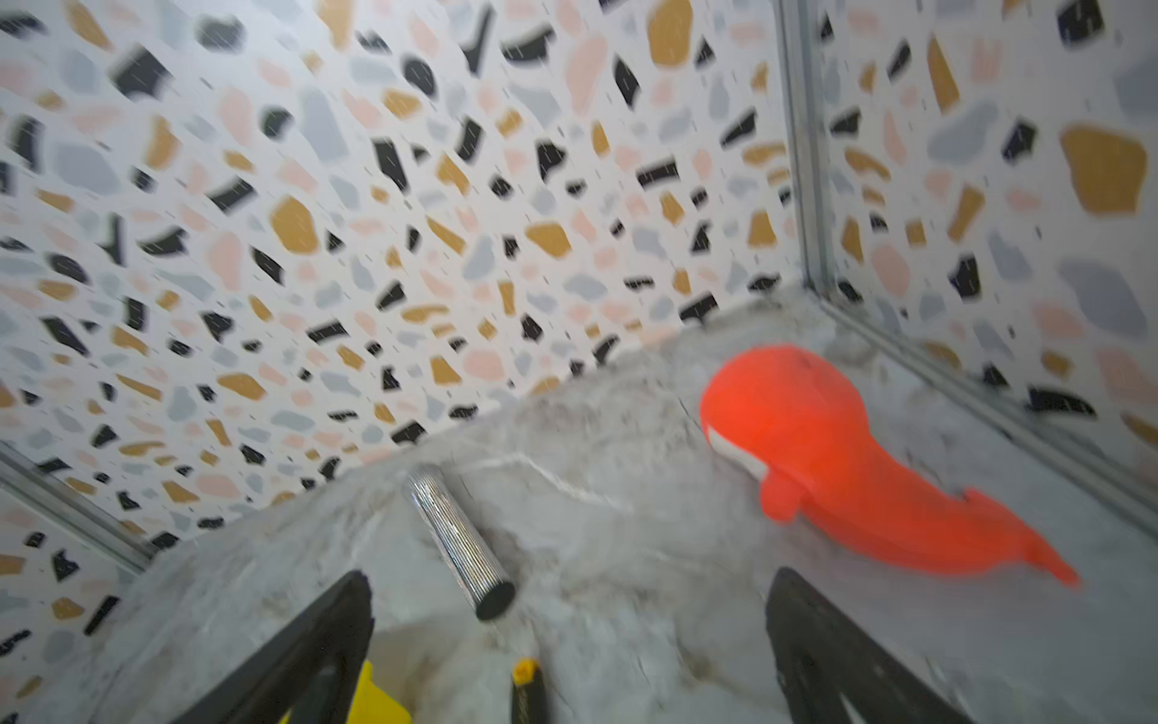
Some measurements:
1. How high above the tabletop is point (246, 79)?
about 46cm
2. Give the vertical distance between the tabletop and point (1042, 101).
about 19cm
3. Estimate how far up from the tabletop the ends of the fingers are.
about 23cm
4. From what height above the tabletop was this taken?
about 32cm
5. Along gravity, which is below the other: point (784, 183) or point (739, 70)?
point (784, 183)
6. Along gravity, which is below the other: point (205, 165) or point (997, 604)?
point (997, 604)
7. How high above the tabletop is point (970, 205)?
about 11cm
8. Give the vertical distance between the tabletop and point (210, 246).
about 34cm
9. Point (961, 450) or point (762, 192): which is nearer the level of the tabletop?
point (961, 450)
